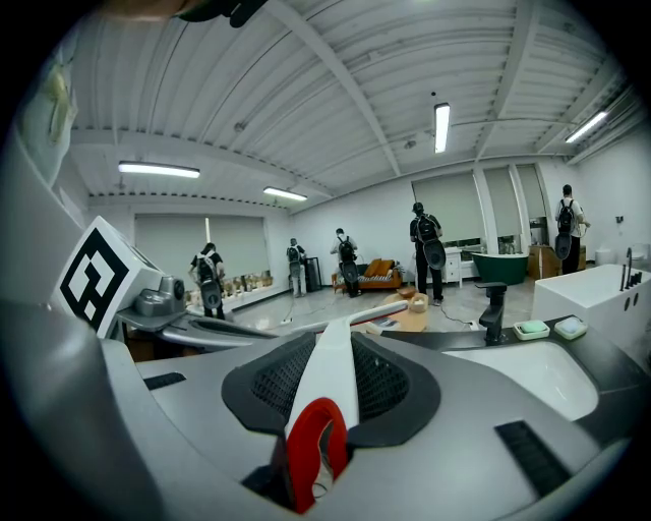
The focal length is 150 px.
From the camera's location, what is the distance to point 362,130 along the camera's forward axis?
1.898 metres

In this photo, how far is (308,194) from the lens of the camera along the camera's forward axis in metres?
4.091

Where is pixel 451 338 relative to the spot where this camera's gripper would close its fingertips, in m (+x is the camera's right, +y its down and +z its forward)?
(0.396, 0.209, 0.293)

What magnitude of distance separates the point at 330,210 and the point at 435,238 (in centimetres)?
301.9

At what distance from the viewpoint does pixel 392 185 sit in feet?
11.381

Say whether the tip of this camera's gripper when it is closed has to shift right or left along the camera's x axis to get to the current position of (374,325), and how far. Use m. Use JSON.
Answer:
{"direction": "right", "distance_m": 0.325}

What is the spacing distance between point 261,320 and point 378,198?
12.568 feet

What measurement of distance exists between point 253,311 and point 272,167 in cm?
305.2

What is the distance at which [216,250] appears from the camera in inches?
131.05

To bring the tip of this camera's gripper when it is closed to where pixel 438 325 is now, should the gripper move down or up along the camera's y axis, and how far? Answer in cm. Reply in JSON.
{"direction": "down", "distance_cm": 76.3}

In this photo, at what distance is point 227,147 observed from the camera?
1.674m

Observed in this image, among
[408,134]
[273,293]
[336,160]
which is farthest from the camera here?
[273,293]

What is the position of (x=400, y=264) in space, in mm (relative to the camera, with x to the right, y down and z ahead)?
(1616, 123, 3522)

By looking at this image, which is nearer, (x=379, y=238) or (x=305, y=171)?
(x=305, y=171)

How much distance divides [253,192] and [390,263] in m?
3.717

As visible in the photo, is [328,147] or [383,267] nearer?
[328,147]

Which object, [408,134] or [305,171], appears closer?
[408,134]

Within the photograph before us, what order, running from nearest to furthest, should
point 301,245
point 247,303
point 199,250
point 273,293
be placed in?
point 199,250, point 247,303, point 273,293, point 301,245

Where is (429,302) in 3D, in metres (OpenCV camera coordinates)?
(1.593, 0.722, 2.243)

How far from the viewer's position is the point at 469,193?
2.633m

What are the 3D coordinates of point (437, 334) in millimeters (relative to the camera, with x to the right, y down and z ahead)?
(364, 262, 442)

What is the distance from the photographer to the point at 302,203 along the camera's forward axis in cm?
470.7

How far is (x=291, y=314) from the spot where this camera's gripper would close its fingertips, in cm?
302.1

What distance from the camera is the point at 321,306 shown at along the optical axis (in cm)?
307.8

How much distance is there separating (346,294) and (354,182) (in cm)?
287.2

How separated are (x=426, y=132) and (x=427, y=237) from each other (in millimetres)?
1783

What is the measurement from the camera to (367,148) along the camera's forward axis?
7.725ft
